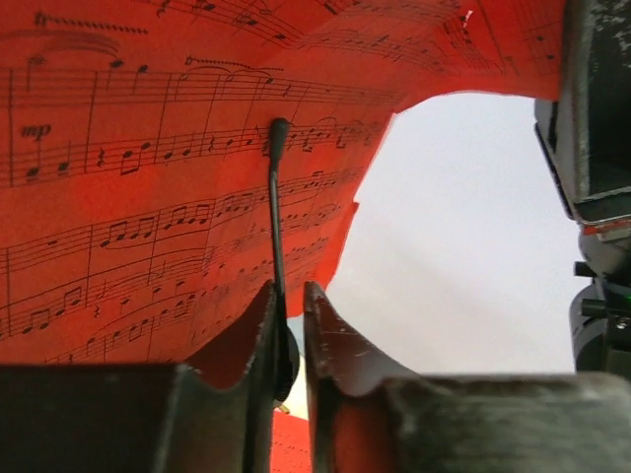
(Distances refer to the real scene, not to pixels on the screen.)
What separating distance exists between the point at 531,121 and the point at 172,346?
573mm

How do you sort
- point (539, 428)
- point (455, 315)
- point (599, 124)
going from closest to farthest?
point (539, 428) < point (599, 124) < point (455, 315)

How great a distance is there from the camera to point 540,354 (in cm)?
63.7

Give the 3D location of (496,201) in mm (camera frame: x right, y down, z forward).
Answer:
(257, -50, 621)

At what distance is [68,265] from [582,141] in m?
0.16

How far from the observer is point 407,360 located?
8.2 centimetres

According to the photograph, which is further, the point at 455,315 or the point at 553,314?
the point at 455,315

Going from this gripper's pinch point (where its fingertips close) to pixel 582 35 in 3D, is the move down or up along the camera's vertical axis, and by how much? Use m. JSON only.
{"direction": "up", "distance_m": 0.073}

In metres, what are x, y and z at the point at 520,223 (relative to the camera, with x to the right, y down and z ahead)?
(0.286, -0.019, 0.611)

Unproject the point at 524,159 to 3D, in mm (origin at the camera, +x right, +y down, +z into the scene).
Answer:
(281, -105, 589)

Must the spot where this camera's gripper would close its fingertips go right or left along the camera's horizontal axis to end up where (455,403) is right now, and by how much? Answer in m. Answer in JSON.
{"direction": "right", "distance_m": 0.021}

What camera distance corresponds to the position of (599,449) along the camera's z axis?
0.03 m

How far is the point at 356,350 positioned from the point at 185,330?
0.09m

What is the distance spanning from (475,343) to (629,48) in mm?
633

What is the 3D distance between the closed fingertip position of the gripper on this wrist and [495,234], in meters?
0.55

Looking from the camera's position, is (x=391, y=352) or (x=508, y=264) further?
(x=508, y=264)

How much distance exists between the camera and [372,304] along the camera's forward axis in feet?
2.57

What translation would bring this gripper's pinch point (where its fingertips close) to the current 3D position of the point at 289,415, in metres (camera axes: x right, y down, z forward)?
(-0.034, 0.268, 0.531)

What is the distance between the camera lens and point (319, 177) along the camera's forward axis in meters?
0.17

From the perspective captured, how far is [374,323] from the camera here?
0.79 meters

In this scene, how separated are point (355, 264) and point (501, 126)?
13.03 inches

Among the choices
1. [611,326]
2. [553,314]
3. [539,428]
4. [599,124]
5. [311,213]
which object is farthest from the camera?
[553,314]

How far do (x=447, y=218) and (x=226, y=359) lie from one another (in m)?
0.63

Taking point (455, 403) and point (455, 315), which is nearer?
point (455, 403)

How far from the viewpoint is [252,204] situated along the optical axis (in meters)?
0.15

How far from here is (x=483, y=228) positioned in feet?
2.10

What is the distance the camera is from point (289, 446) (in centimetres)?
64.3
